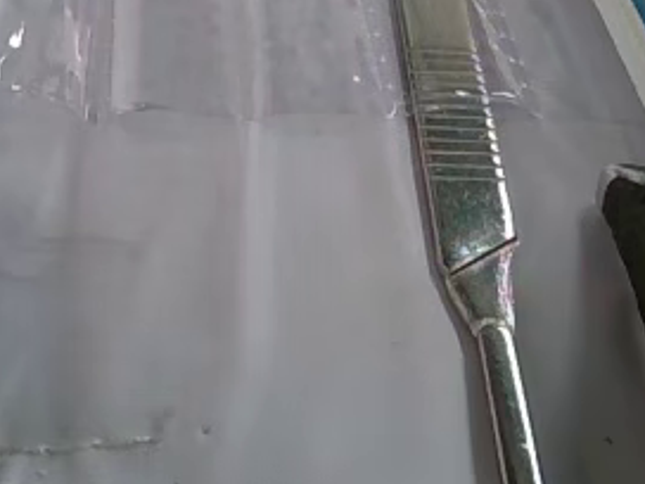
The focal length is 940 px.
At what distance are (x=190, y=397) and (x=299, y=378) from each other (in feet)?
0.035

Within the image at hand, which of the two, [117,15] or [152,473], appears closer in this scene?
[152,473]

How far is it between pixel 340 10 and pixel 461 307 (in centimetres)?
4.7

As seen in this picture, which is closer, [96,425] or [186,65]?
[96,425]

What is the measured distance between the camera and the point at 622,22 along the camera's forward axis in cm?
12.5

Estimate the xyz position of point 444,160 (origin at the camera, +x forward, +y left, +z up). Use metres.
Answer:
(0.109, -0.014, 0.010)

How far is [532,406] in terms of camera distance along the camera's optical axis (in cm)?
9.5

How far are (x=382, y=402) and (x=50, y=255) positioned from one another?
38 mm

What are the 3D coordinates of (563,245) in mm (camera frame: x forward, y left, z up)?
(106, -26, 0)

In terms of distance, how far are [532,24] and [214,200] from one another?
0.169 feet

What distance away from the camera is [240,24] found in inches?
4.76

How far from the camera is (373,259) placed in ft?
0.336

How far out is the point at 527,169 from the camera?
4.39 inches

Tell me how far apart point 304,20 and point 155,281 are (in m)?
0.044

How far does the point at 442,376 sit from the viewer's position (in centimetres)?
9.6

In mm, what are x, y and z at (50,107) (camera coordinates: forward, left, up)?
(109, 33, 16)

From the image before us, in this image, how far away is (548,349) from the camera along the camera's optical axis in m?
0.098

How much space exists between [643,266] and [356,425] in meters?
0.033

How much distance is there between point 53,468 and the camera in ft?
0.284

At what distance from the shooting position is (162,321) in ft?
0.316
